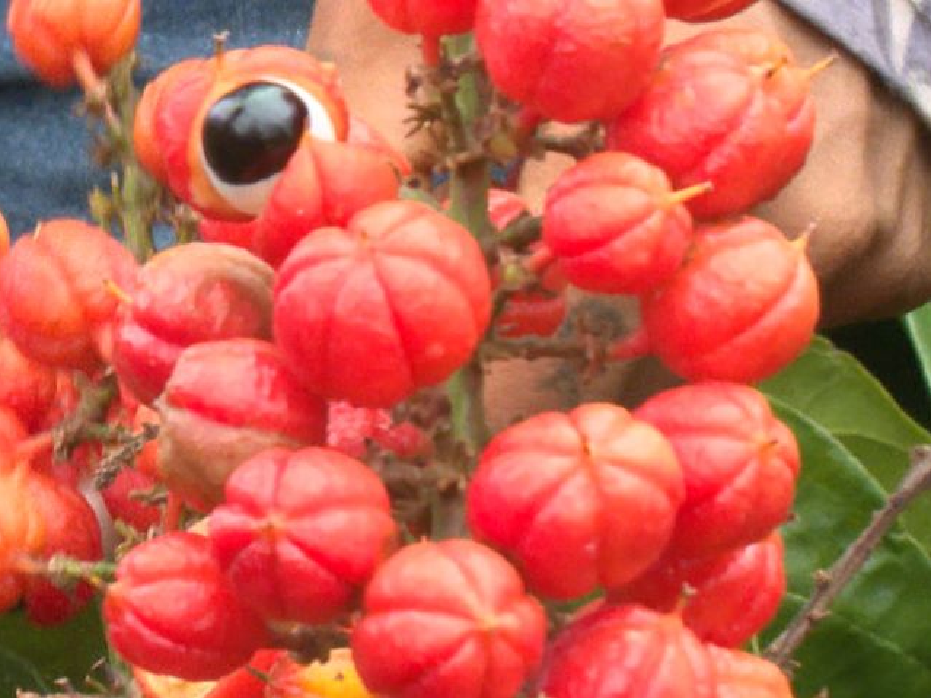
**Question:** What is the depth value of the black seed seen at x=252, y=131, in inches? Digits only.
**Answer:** 13.4

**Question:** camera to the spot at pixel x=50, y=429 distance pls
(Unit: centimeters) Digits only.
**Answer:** 42.8

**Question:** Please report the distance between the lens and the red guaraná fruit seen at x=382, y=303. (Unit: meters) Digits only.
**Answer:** 0.302

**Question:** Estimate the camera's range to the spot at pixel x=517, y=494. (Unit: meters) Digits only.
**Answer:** 0.302

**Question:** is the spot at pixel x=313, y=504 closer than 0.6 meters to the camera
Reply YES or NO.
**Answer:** YES

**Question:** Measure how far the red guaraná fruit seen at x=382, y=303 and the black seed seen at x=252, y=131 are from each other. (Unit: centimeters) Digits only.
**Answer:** 4.6

